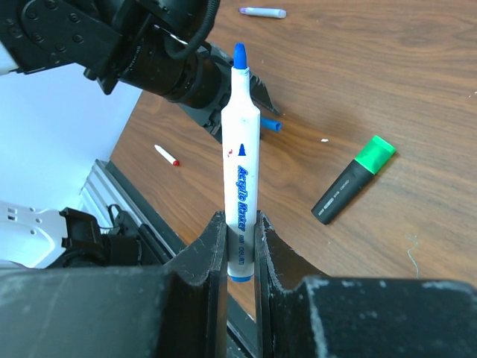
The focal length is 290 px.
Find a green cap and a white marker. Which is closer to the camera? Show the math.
Green cap: pixel (378, 151), depth ≈ 29.0 cm
White marker: pixel (241, 115), depth ≈ 9.3 cm
Depths: 9.3 < 29.0
Closer: white marker
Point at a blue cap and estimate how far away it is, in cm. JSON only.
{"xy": [239, 52], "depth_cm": 8.7}
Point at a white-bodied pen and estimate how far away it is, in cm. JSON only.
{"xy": [254, 11], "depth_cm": 46.7}
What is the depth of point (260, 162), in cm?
40.6
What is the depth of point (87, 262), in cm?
39.8
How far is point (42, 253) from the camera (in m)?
0.36
